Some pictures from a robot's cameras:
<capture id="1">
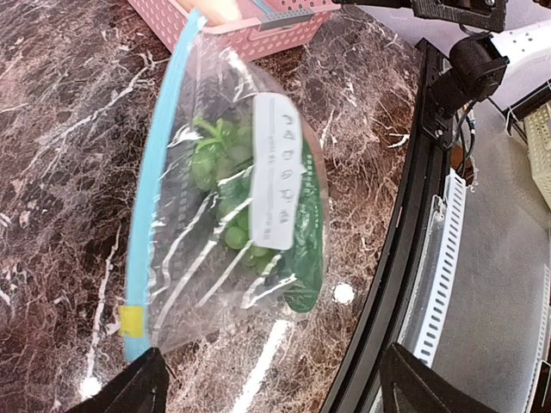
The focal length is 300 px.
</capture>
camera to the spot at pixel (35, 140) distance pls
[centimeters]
About 22.8 centimeters from the camera.
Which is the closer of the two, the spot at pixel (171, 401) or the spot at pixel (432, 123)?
The spot at pixel (171, 401) is closer.
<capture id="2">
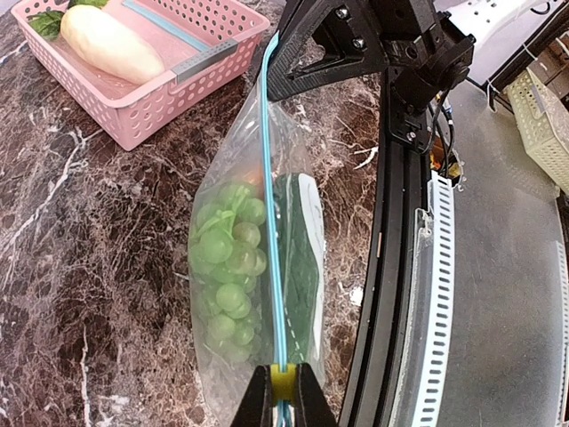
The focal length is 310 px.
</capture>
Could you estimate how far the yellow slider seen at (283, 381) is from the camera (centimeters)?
That's 8.5 centimeters.
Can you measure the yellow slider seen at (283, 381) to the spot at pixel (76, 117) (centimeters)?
Estimated: 34.3 centimeters.
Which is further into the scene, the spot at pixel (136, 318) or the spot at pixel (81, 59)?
The spot at pixel (81, 59) is further.
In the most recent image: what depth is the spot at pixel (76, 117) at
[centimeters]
Approximately 28.3 centimeters.
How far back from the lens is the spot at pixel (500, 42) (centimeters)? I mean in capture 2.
Somewhere near 43.9 centimeters.
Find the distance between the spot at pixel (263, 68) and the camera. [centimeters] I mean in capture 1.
It's roughly 33.8 centimeters from the lens.
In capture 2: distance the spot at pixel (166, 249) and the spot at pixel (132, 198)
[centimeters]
They're about 6.1 centimeters apart.
